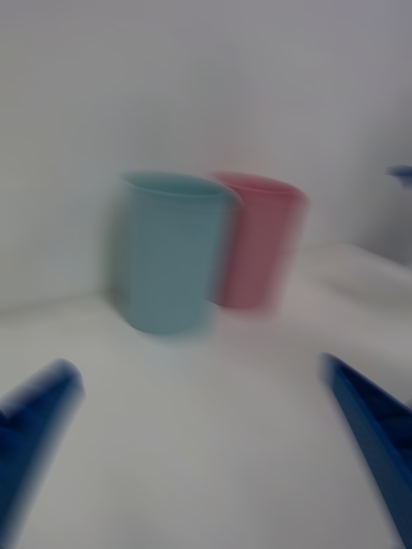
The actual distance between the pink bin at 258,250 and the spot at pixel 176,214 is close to 7 inches.
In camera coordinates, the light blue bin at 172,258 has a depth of 18 inches.
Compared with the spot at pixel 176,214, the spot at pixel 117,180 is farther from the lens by 4 inches.
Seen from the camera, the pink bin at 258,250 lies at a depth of 22 inches.
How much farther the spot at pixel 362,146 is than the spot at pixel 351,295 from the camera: 5 inches.
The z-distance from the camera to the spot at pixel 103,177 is 20 inches.
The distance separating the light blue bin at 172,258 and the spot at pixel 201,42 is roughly 14 inches.
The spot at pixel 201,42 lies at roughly 21 inches from the camera.
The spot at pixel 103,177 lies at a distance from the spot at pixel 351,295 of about 22 inches.
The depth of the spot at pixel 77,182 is 20 inches.
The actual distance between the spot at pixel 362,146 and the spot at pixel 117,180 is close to 27 inches.
